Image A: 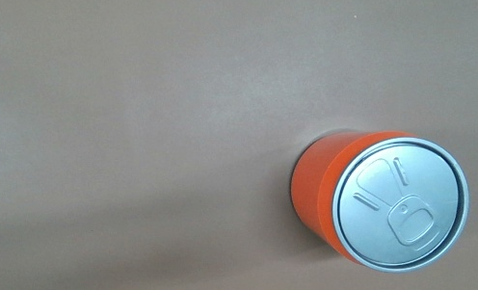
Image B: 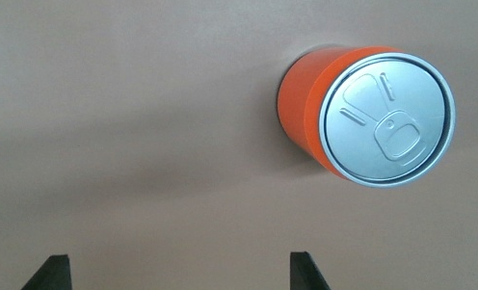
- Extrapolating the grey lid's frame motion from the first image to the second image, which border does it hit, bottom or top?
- top
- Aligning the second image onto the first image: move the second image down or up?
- down
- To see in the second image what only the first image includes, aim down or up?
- up
